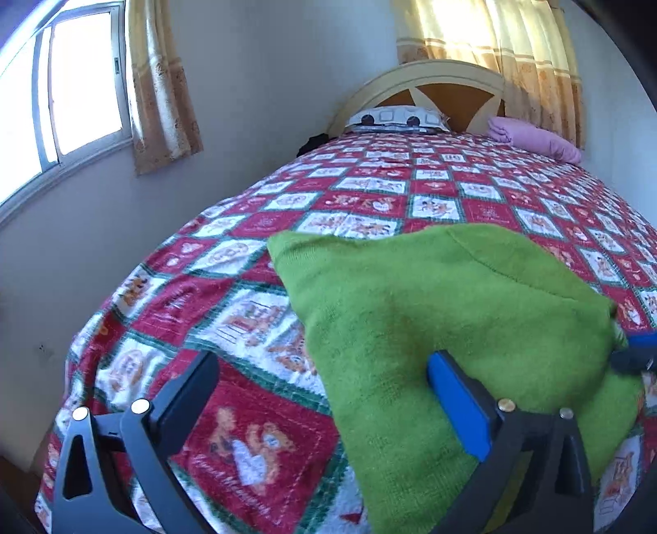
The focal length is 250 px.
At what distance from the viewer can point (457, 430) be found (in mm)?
73

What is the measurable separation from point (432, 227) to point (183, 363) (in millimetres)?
250

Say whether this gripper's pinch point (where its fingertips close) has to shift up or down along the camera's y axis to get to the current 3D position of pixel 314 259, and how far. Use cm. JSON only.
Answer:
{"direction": "up", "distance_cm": 5.1}

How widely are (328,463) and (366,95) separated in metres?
1.927

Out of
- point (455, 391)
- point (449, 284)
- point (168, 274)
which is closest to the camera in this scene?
point (455, 391)

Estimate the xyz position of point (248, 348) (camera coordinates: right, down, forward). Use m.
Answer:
(-0.057, 0.054, 0.188)

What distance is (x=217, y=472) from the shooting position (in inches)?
4.27

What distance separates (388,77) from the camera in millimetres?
1257

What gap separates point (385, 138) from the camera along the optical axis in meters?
1.031

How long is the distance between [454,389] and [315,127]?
6.569 feet

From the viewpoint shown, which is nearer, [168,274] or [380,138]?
[168,274]

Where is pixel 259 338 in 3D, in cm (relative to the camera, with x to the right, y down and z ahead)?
(-4.9, 4.6, 19.4)

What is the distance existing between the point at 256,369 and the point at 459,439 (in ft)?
0.464

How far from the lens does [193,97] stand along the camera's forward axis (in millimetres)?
1015

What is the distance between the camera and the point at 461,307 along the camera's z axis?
0.129 m

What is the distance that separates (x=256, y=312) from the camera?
0.718 feet

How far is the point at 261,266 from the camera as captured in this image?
0.272m

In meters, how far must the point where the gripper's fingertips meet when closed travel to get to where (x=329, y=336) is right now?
0.008

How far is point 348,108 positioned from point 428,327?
1.877 meters

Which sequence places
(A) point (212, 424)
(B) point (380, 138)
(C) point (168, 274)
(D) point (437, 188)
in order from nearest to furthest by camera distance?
1. (A) point (212, 424)
2. (C) point (168, 274)
3. (D) point (437, 188)
4. (B) point (380, 138)

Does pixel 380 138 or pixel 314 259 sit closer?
pixel 314 259

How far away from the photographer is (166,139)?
2.898 ft

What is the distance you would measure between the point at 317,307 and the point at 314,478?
4.02 inches

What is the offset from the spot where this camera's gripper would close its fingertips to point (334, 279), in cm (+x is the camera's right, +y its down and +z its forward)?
(0.9, -3.5, 3.4)

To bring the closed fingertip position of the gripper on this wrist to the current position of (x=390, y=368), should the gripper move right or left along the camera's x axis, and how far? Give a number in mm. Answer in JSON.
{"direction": "right", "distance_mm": 32}

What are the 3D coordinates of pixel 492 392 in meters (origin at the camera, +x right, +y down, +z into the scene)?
(0.077, 0.050, 0.085)

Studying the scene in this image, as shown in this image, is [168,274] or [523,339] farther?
[168,274]
